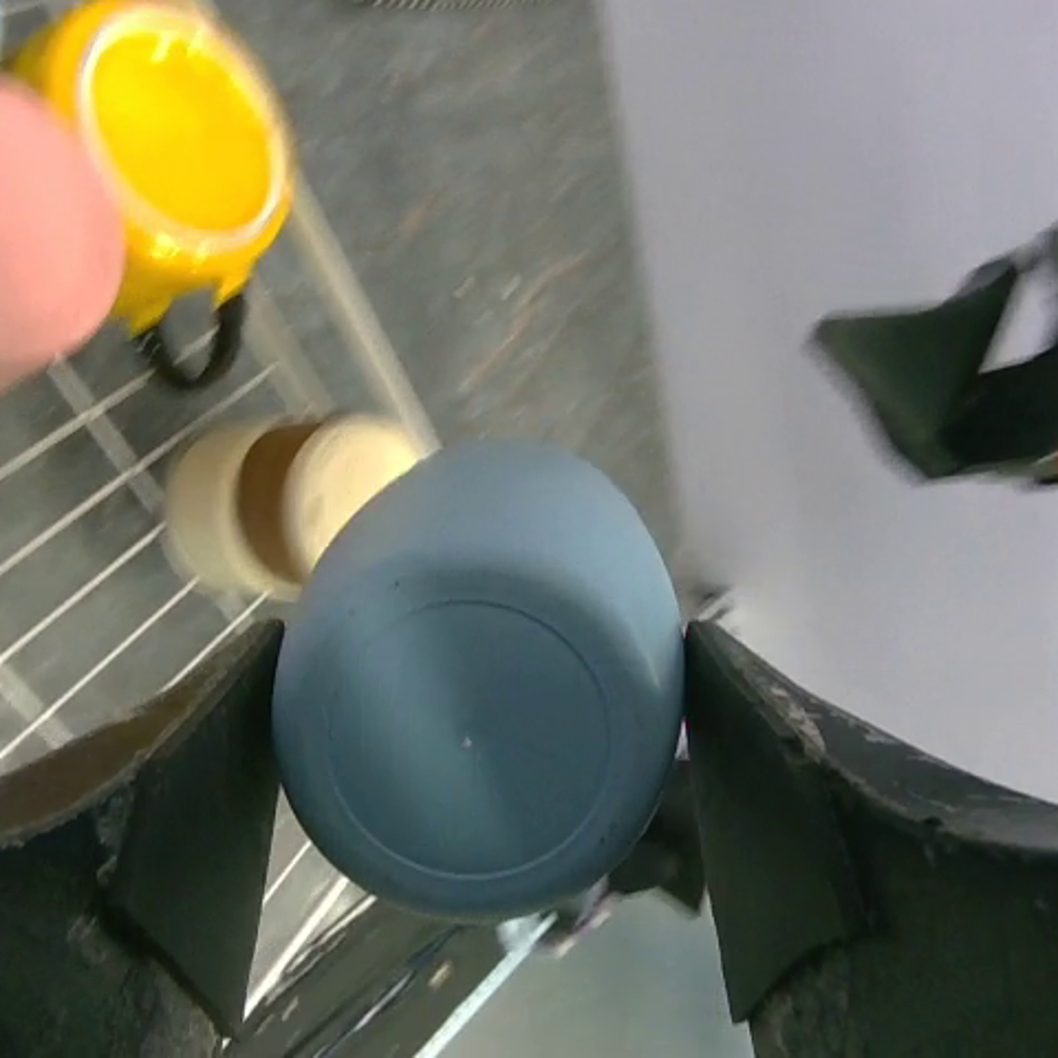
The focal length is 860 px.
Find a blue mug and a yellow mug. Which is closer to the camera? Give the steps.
Blue mug: pixel (479, 695), depth ~ 10.8 cm
Yellow mug: pixel (170, 109), depth ~ 25.4 cm
Comparison: 10.8 < 25.4
Closer to the camera: blue mug
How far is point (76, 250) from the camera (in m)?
0.189
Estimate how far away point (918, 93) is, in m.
0.606
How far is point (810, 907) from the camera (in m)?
0.084
